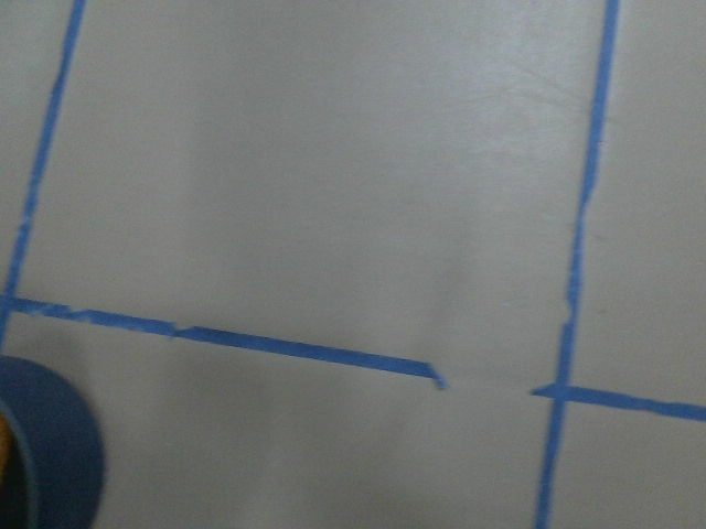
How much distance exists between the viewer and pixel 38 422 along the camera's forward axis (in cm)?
29.4

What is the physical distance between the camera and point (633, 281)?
351 millimetres

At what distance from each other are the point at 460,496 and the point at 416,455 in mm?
39

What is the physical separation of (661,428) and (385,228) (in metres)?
0.229

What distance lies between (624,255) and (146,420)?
13.90 inches

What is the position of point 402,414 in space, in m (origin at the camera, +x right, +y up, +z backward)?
(0.033, -0.104, -0.349)

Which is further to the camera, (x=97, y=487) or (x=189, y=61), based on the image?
(x=189, y=61)

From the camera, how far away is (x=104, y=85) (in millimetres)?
386

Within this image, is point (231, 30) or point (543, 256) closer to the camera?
point (543, 256)

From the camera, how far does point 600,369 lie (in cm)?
34.6

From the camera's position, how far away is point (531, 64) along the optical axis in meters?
0.372

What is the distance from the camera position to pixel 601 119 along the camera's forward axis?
36.5cm

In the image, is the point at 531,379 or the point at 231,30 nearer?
the point at 531,379

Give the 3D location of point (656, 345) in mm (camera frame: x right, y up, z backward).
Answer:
(205, -56, -346)

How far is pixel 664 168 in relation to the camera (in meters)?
0.359

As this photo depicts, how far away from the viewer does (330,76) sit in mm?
378

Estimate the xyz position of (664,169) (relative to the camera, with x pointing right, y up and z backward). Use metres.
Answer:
(0.219, 0.066, -0.359)

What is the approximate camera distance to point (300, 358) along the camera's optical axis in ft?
1.171

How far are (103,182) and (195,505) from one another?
241 mm

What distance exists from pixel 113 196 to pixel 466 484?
1.060 ft

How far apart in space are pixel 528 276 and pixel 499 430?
10.7cm
